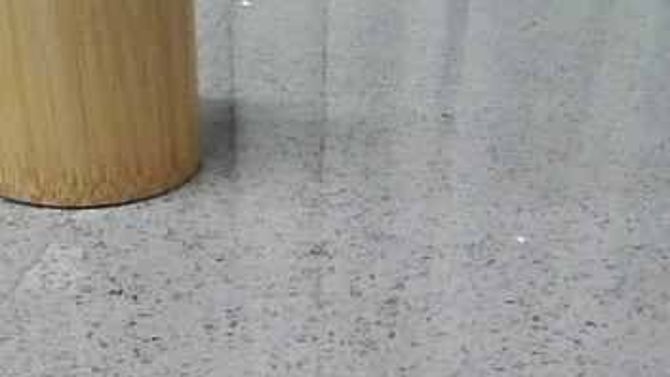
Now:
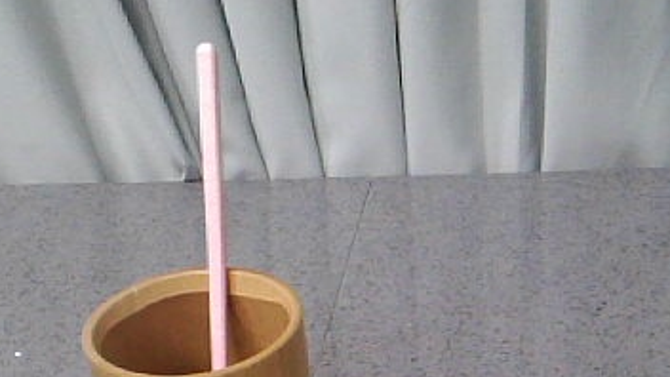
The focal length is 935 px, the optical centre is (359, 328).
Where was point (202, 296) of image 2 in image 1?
out of view
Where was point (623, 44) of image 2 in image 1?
out of view
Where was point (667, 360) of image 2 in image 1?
[598, 61]
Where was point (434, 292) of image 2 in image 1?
[348, 5]
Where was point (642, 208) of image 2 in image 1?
out of view
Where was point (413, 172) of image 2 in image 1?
out of view
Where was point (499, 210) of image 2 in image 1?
out of view
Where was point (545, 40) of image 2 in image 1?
out of view
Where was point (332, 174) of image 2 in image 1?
out of view
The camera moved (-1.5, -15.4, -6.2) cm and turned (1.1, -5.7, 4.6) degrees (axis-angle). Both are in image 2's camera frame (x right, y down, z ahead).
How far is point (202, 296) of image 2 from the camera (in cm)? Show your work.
Same point in image 1: out of view, so can't triangulate
Estimated depth ≈ 38.4 cm
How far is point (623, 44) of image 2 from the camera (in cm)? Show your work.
Same point in image 1: out of view, so can't triangulate
Estimated depth ≈ 70.4 cm
